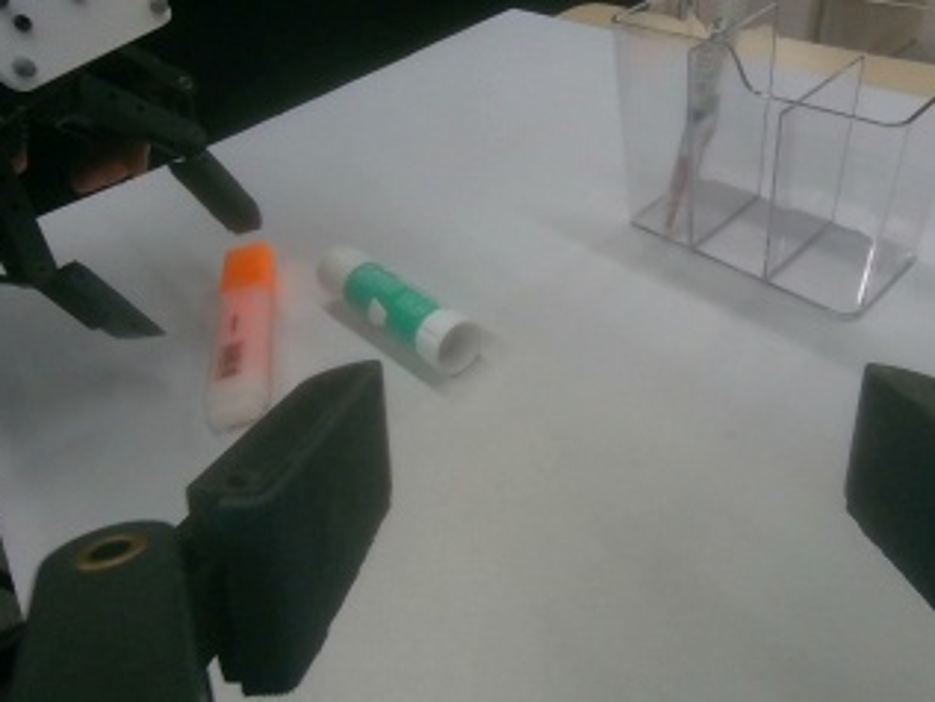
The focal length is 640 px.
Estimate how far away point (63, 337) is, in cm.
33.2
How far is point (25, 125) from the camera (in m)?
0.236
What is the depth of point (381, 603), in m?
0.206
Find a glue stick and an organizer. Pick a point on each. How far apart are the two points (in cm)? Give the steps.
Glue stick: pixel (396, 308), depth ≈ 27.5 cm
Organizer: pixel (791, 113), depth ≈ 22.7 cm
Gap in the image plane ≈ 16.6 cm
Depth gap = 27.5 − 22.7 = 4.8 cm
Straight-line distance = √(gap in the image plane² + depth gap²) = √(16.6² + 4.8²) = 17.3 cm
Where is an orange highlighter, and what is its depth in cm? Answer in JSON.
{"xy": [240, 370], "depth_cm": 27.4}
